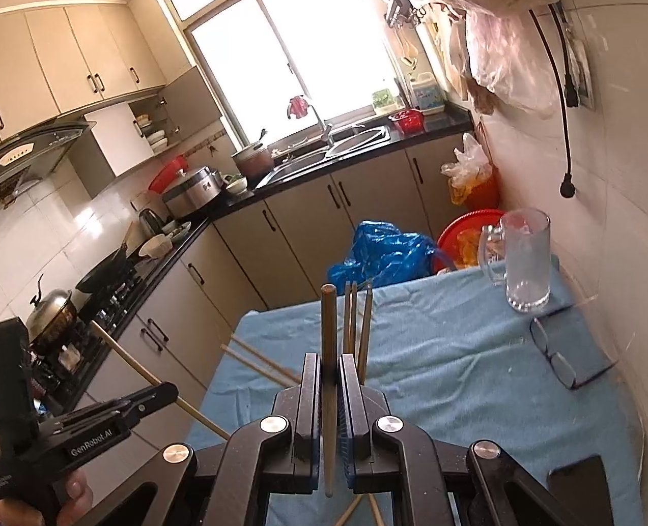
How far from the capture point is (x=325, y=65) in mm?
1659

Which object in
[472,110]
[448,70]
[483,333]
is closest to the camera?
[483,333]

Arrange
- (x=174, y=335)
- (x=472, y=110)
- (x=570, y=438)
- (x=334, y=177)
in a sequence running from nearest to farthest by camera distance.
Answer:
(x=570, y=438), (x=472, y=110), (x=174, y=335), (x=334, y=177)

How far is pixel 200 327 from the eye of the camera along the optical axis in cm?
138.8

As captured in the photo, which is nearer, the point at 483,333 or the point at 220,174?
the point at 483,333

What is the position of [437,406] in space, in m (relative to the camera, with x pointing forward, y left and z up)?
(0.377, -0.156, -0.194)

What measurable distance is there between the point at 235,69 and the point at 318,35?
0.59m

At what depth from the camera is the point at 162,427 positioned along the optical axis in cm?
99.1

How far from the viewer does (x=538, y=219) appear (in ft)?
1.27

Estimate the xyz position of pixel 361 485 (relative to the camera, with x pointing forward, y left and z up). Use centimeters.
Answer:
(6.2, -0.9, -5.4)

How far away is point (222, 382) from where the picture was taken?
23.07 inches

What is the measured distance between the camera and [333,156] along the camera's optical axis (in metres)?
1.49

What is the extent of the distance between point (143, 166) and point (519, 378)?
7.176ft

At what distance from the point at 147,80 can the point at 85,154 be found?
2.147ft

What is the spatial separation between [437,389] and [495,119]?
90.6 cm

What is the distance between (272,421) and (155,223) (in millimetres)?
1953

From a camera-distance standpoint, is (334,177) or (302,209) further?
(302,209)

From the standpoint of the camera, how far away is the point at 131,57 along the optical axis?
4.531 ft

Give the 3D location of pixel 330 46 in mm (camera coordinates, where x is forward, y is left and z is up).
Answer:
(1581, -40, 1333)

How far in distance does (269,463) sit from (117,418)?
14.3 cm

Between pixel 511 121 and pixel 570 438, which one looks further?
pixel 511 121

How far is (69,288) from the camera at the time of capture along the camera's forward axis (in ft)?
3.91

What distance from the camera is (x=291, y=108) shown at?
156.2cm
